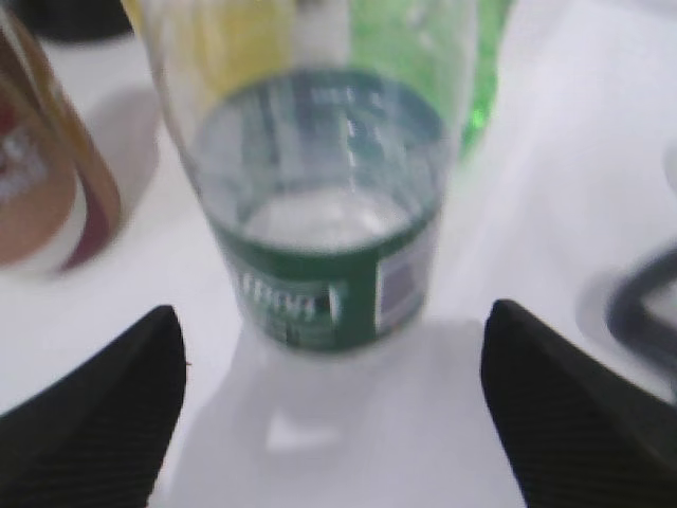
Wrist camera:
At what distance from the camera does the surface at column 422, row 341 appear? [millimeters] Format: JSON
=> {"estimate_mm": 163}
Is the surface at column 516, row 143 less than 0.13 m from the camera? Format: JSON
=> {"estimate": false}
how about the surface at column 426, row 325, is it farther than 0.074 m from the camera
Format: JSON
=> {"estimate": true}
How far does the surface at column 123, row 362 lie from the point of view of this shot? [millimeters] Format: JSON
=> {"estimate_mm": 90}
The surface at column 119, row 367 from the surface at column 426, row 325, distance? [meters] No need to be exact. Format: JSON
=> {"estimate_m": 0.10}
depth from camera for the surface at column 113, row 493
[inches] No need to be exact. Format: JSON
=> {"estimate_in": 3}
